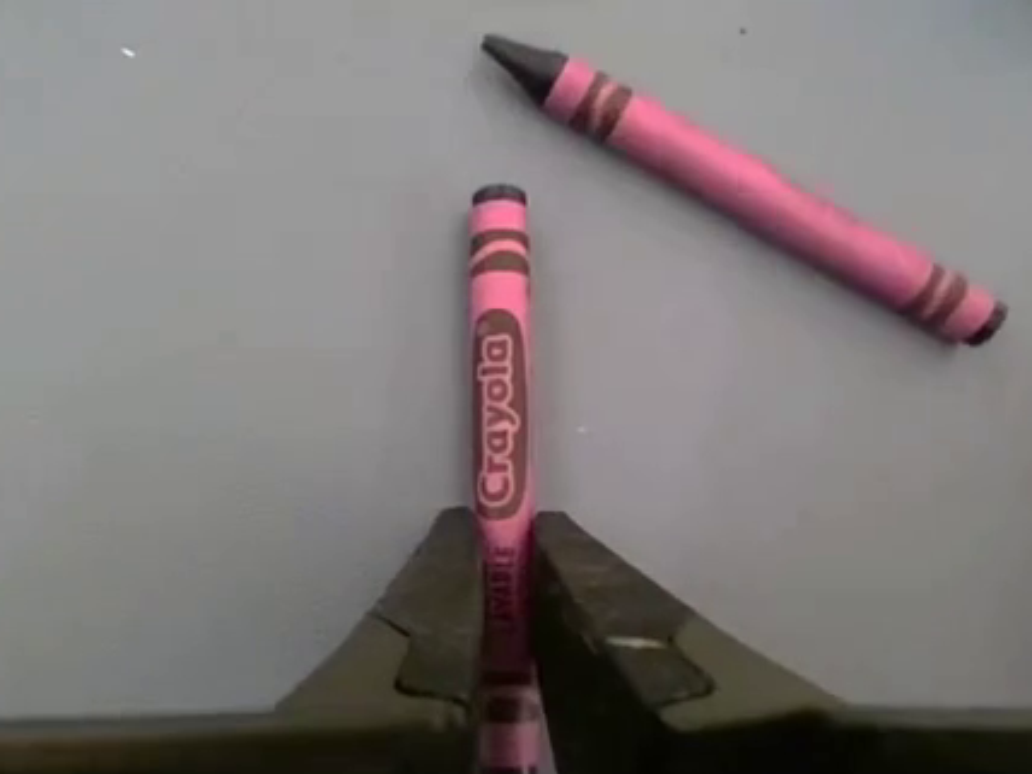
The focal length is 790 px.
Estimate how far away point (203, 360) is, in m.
0.10
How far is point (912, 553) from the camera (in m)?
0.11
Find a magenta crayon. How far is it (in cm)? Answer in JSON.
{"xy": [871, 261], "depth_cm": 10.7}
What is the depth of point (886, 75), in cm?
11.7
